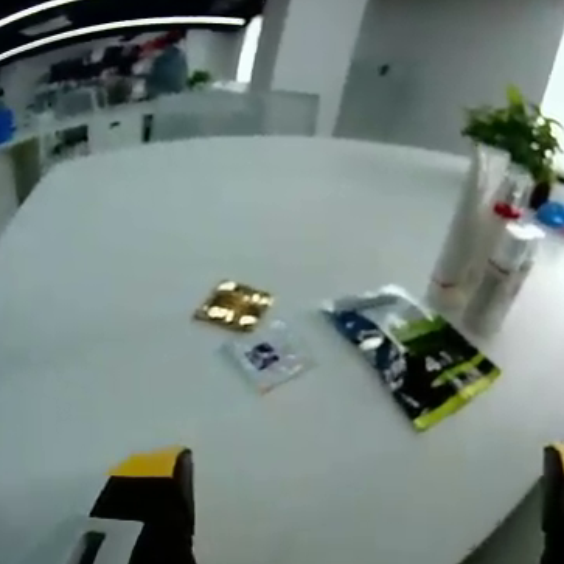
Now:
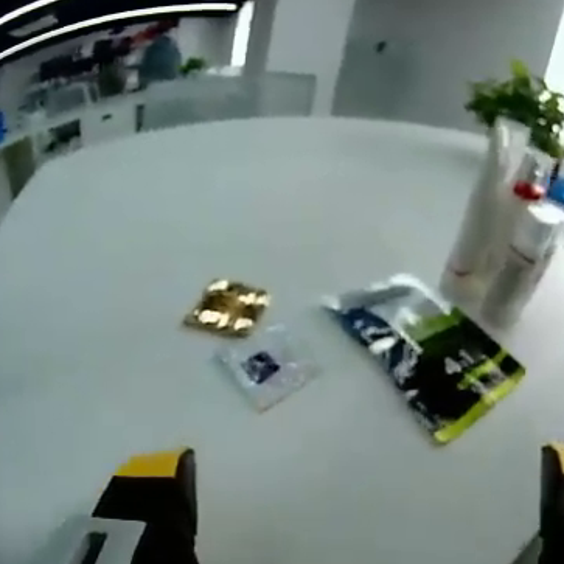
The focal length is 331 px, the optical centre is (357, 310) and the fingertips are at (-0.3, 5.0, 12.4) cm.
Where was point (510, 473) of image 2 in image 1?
[486, 460]
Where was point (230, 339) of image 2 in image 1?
[236, 332]
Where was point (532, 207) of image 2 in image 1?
[510, 225]
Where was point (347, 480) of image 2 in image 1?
[335, 457]
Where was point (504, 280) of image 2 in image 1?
[483, 291]
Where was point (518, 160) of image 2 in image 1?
[496, 183]
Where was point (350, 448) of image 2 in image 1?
[339, 429]
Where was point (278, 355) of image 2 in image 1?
[278, 348]
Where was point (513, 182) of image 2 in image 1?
[492, 202]
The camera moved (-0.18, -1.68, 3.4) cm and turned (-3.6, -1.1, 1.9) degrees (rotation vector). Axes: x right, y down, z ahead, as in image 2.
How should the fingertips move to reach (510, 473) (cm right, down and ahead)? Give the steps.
In image 1: (486, 460)
Lens distortion: too large to triangulate
Estimated depth ≈ 19.3 cm
Right of the camera ≈ 10.6 cm
Down from the camera ≈ 11.3 cm
Offset = (right, down, depth) - fingertips = (10.6, 11.3, 19.3) - (-0.3, 5.0, 12.4) = (10.9, 6.3, 6.9) cm
If I closed now, would that point be between the fingertips? no
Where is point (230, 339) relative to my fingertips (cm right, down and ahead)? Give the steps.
In image 1: (236, 332)
Lens distortion: small
Without the rotation = (236, 332) rotated by (3.6, 1.1, -1.9) degrees = (244, 315)
Parallax in y = 315 - 339 = -24 px
Pixels from centre = 315 - 310 = 5 px
Depth = (focal length * move down - pixels from centre * move ahead) / parallax = (331 * (-1.68) - 5 * 3.4) / (-24) = (-556.08 - 17) / (-24) = -573.08 / (-24) = 23.9 cm
Right of the camera ≈ -9.7 cm
Down from the camera ≈ 2.2 cm
Offset = (right, down, depth) - fingertips = (-9.7, 2.2, 23.9) - (-0.3, 5.0, 12.4) = (-9.4, -2.8, 11.5) cm
If I closed now, would that point be between the fingertips? no
